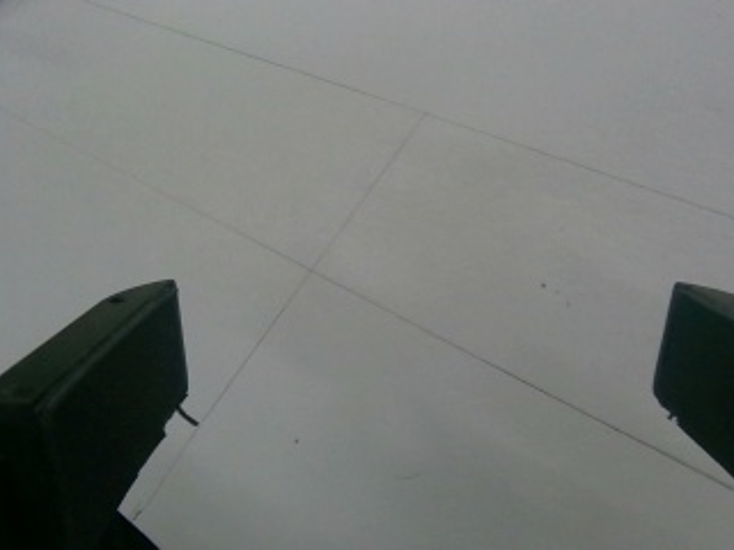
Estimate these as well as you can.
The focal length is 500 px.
[request] which is deeper point (496, 138) or point (551, 457)
[reply] Point (496, 138) is the farther one.
[request] For point (620, 443) and point (707, 308), how much farther from the camera is the first in mm? A rough figure will do.
[reply] 76 mm farther.
[request] How far does point (645, 367) lie from the point of view of this shot in mm? A rough figure will do.
[reply] It's roughly 164 mm from the lens.
[request] How far does the camera sit from point (615, 182) in mm? A rough figure will do.
[reply] Somewhere near 197 mm.
[request] what depth is point (512, 276) at
I need it in mm. A rough figure will do.
[reply] About 187 mm.
[request] Based on this photo, what's the distance between point (645, 367) and point (707, 308) in mm? A rough figure will do.
[reply] Around 97 mm, point to point.
